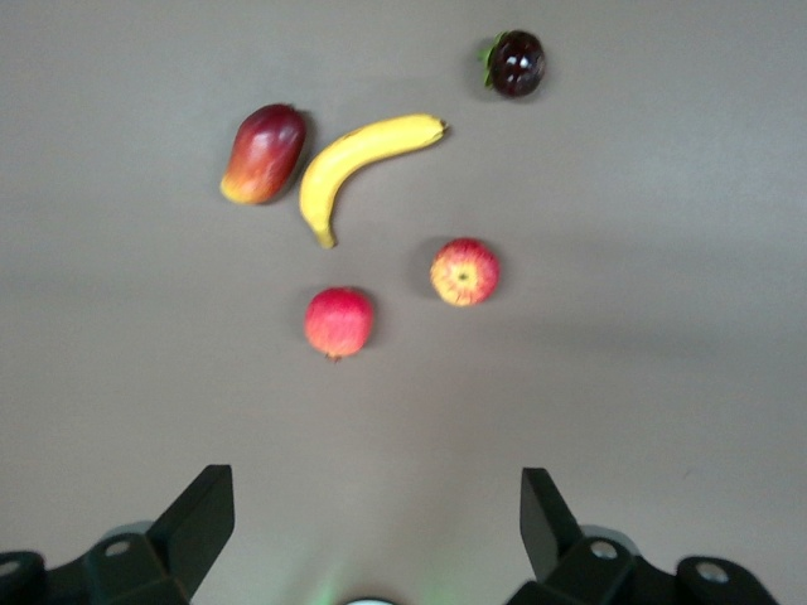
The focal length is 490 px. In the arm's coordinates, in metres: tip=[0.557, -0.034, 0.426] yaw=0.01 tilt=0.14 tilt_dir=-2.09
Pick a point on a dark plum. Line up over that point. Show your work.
Dark plum: pixel (513, 59)
Going straight down, the gripper lands at: (425, 283)
Gap right in the picture ≈ 0.091 m
Gap up in the picture ≈ 0.229 m
Picture right, in the arm's axes = (cos(yaw), sin(yaw)) = (cos(0.01), sin(0.01)) = (1.000, 0.010)
Picture up, in the arm's axes = (-sin(yaw), cos(yaw)) = (-0.010, 1.000)
Move = gap right × picture right + gap up × picture up = 0.091 × (1.000, 0.010) + 0.229 × (-0.010, 1.000) = (0.089, 0.230) m
New position = tip + move = (0.557, -0.034) + (0.089, 0.230) = (0.646, 0.196) m
Distance to move = √(0.089² + 0.230²) = 0.247 m
Lined up before moving (within 0.02 m)? 0.247 ≥ 0.02, so no
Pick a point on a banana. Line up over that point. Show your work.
Banana: pixel (391, 138)
Going straight down, the gripper lands at: (425, 283)
Gap right in the picture ≈ -0.031 m
Gap up in the picture ≈ 0.161 m
Picture right, in the arm's axes = (cos(yaw), sin(yaw)) = (cos(0.01), sin(0.01)) = (1.000, 0.010)
Picture up, in the arm's axes = (-sin(yaw), cos(yaw)) = (-0.010, 1.000)
Move = gap right × picture right + gap up × picture up = -0.031 × (1.000, 0.010) + 0.161 × (-0.010, 1.000) = (-0.033, 0.161) m
New position = tip + move = (0.557, -0.034) + (-0.033, 0.161) = (0.524, 0.127) m
Distance to move = √((-0.033)² + 0.161²) = 0.164 m
Lined up before moving (within 0.02 m)? 0.164 ≥ 0.02, so no
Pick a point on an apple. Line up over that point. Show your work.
Apple: pixel (463, 274)
Going straight down, the gripper lands at: (425, 283)
Gap right in the picture ≈ 0.043 m
Gap up in the picture ≈ 0.020 m
Picture right, in the arm's axes = (cos(yaw), sin(yaw)) = (cos(0.01), sin(0.01)) = (1.000, 0.010)
Picture up, in the arm's axes = (-sin(yaw), cos(yaw)) = (-0.010, 1.000)
Move = gap right × picture right + gap up × picture up = 0.043 × (1.000, 0.010) + 0.020 × (-0.010, 1.000) = (0.043, 0.020) m
New position = tip + move = (0.557, -0.034) + (0.043, 0.020) = (0.600, -0.014) m
Distance to move = √(0.043² + 0.020²) = 0.047 m
Lined up before moving (within 0.02 m)? 0.047 ≥ 0.02, so no
